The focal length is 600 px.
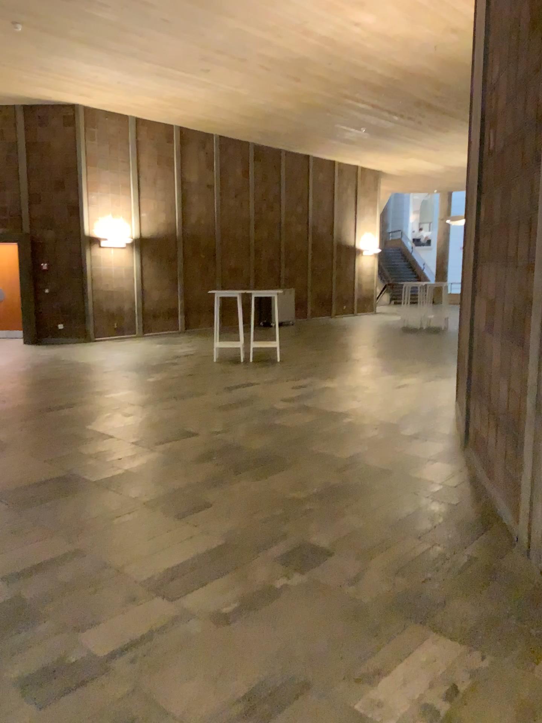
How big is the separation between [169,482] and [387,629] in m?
2.09

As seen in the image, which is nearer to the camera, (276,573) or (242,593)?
(242,593)

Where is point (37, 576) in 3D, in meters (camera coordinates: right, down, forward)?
(-1.18, 1.08, 3.01)

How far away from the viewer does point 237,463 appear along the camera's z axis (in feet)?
15.3

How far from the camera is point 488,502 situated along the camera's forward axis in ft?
12.8

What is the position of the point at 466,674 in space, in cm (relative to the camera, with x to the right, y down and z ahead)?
(74, 120, 229)

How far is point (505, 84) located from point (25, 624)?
389cm

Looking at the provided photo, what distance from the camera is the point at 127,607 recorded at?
2.74m

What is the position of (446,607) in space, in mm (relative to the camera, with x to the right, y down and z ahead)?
(793, 1129, 2742)

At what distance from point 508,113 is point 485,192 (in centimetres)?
48

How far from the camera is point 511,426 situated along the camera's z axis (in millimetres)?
3709

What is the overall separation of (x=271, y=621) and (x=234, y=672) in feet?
1.19

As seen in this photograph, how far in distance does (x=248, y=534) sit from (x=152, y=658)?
1179 mm

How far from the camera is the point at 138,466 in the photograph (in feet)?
15.0

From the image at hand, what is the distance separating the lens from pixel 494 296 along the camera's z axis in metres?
4.08

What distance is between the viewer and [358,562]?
316 centimetres

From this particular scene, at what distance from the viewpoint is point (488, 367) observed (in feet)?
13.8

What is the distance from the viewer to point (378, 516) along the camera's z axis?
3.73 metres

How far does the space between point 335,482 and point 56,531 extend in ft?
6.21
